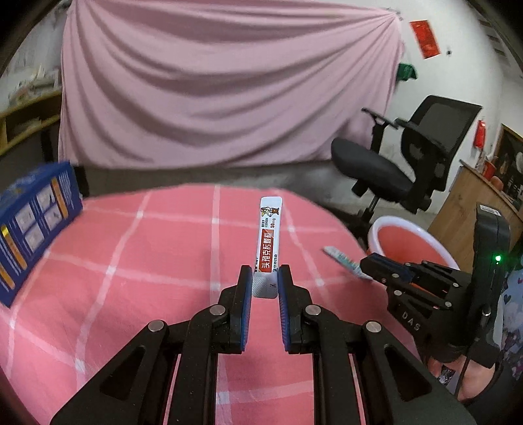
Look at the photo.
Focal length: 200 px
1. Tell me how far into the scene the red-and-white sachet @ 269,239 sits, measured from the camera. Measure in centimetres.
Approximately 13.2 centimetres.
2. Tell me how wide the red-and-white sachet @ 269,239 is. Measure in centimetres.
Around 1.4 centimetres, I'd say.
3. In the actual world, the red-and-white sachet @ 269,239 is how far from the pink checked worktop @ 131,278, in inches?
Best guess: 5.2 inches.
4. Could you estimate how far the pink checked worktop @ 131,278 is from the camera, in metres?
About 0.149 metres.
